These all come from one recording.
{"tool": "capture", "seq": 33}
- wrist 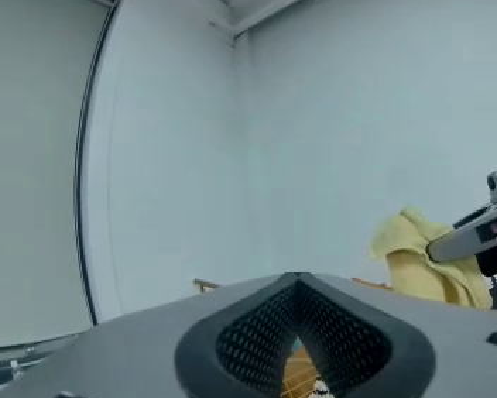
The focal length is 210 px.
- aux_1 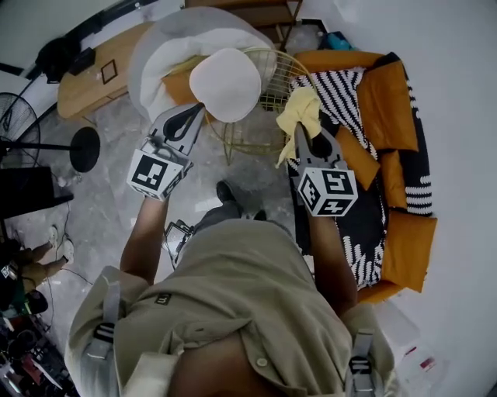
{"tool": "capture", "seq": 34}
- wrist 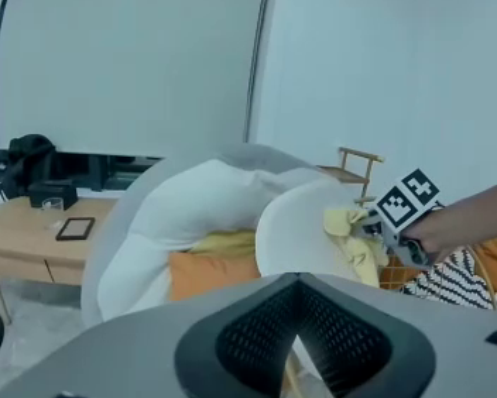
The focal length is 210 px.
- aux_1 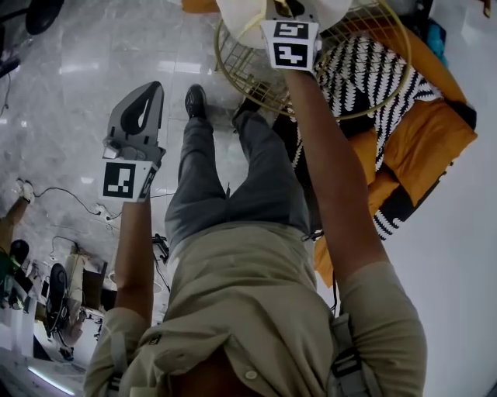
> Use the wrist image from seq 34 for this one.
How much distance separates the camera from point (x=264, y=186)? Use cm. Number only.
50.0
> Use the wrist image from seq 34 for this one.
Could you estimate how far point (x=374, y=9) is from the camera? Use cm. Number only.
86.1
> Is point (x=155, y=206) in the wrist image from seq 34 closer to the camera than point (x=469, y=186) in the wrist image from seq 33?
yes
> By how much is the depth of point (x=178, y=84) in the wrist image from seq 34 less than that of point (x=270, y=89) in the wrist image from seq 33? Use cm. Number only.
45.6
